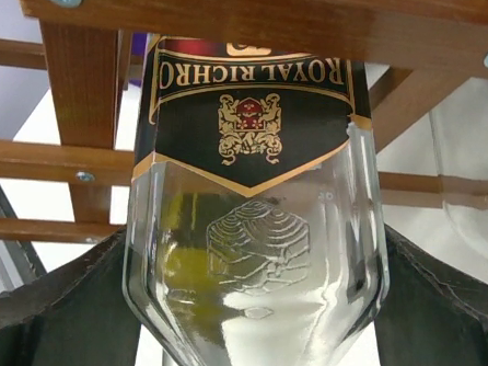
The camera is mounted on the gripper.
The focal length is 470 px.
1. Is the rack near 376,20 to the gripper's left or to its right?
Right.
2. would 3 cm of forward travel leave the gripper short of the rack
No.
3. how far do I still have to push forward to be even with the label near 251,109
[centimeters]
0.7 cm.
